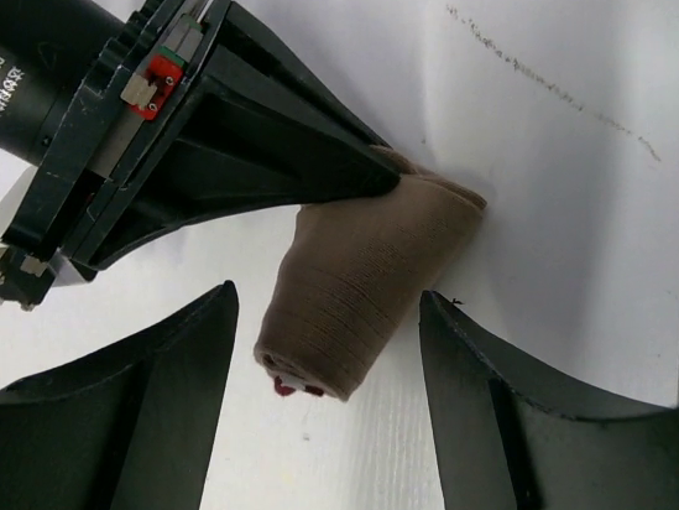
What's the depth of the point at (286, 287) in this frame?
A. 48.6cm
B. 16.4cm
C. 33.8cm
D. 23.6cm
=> B. 16.4cm
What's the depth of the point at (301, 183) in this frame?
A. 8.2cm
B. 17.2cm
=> B. 17.2cm
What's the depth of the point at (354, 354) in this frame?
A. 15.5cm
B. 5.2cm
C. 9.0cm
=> A. 15.5cm
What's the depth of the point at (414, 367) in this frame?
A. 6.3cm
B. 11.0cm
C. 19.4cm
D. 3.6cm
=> C. 19.4cm
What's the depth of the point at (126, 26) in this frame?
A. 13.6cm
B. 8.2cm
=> A. 13.6cm
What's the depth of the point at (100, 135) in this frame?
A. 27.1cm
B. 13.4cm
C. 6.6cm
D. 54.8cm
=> B. 13.4cm
